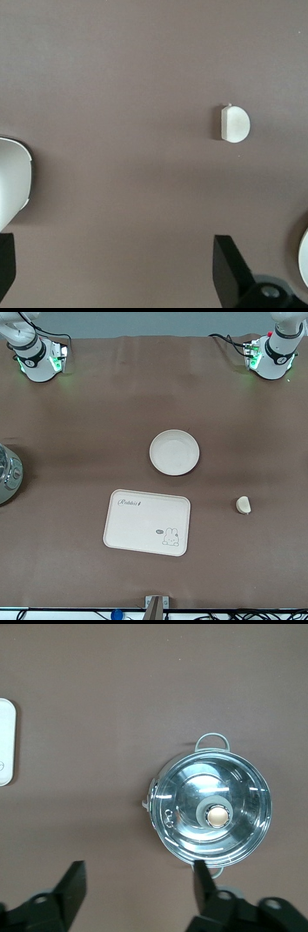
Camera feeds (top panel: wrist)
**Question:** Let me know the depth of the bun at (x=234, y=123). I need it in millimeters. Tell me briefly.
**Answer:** The depth is 574 mm.

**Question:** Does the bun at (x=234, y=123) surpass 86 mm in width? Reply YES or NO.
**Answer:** NO.

